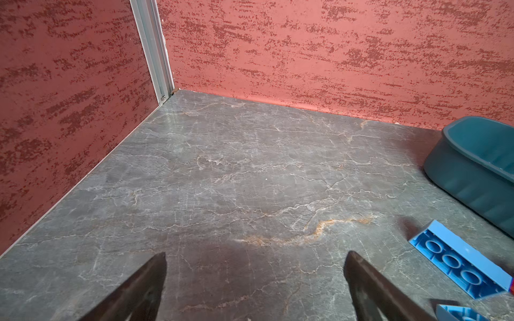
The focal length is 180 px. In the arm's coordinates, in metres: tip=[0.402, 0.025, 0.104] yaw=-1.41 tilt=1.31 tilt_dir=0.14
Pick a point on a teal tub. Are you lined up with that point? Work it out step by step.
Teal tub: at (468, 165)
Spot straight below the gripper: (245, 309)
Error right in the image ≈ 0.282 m
Error up in the image ≈ 0.131 m
Image right, in the arm's axes = (cos(yaw), sin(yaw)) = (cos(-1.41), sin(-1.41)) = (0.160, -0.987)
Image up, in the arm's axes = (-sin(yaw), cos(yaw)) = (0.987, 0.160)
Move = error right * image right + error up * image up = 0.282 * (0.160, -0.987) + 0.131 * (0.987, 0.160) = (0.174, -0.257) m
New position = tip + move = (0.402, 0.025) + (0.174, -0.257) = (0.576, -0.232) m
Distance to move = sqrt(0.174^2 + (-0.257)^2) = 0.310 m
Lined up (within 0.02 m)? 0.310 >= 0.02, so no
